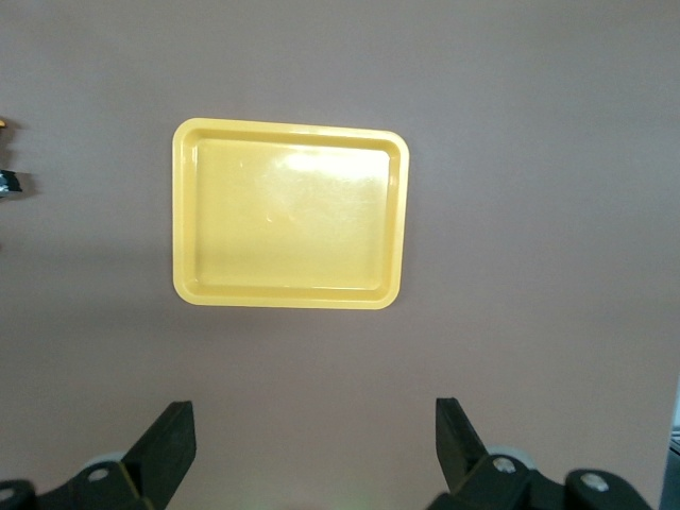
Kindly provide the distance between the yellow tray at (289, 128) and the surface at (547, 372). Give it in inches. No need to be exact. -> Looks like 23 inches.
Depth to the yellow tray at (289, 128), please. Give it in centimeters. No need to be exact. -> Approximately 59 centimeters.
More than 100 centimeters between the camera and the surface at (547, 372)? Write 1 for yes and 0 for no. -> 0
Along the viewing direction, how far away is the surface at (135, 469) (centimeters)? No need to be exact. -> Around 11 centimeters.
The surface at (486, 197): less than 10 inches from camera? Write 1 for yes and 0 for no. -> 0
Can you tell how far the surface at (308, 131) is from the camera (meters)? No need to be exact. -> Roughly 0.59 meters from the viewpoint.
